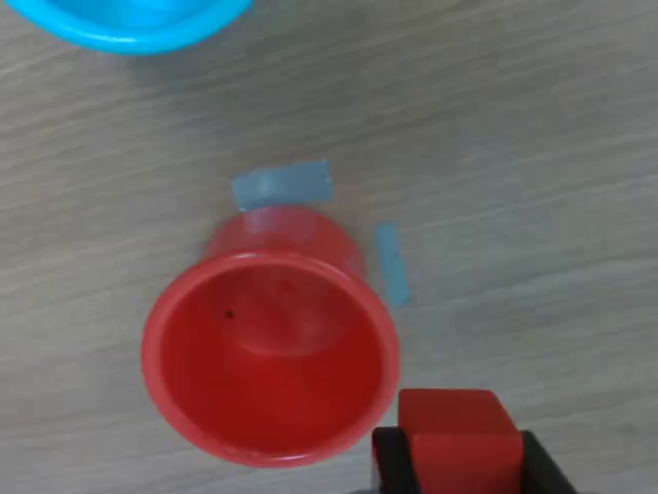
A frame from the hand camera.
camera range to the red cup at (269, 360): 0.306 m
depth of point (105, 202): 0.284 m
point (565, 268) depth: 0.299 m
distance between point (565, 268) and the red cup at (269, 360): 0.148 m
